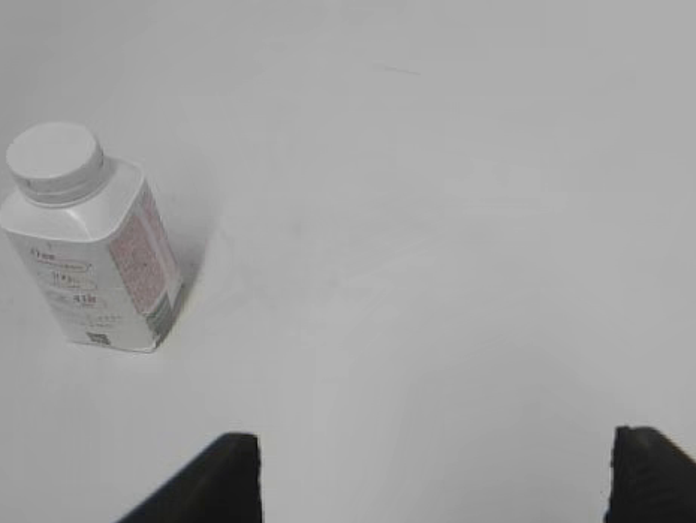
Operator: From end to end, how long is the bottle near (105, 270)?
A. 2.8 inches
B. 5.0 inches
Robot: B
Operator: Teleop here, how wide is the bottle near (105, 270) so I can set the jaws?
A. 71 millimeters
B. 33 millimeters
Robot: A
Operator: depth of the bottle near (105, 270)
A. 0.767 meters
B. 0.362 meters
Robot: B
